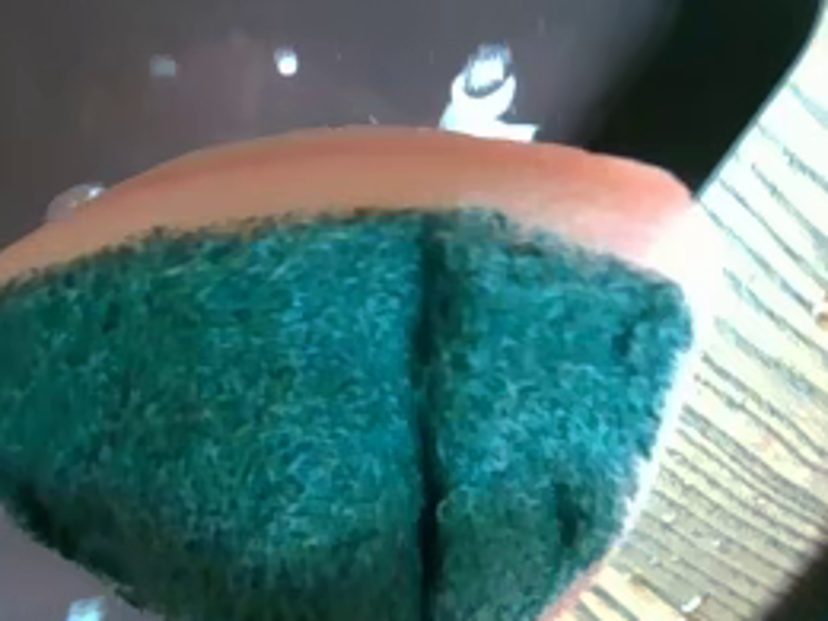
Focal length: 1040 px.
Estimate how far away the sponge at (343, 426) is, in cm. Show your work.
Physical span ≈ 3.7 cm
Edge pixels: (142, 606), (561, 233)
Span in pixels = sqrt((561 - 142)^2 + (606 - 233)^2) = 561 px
Depth = focal length * physical span / span in pixels = 1040 * 3.7 / 561 = 6.9 cm
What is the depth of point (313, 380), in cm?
6.4
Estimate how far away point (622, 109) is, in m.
0.202
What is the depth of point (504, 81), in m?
0.199
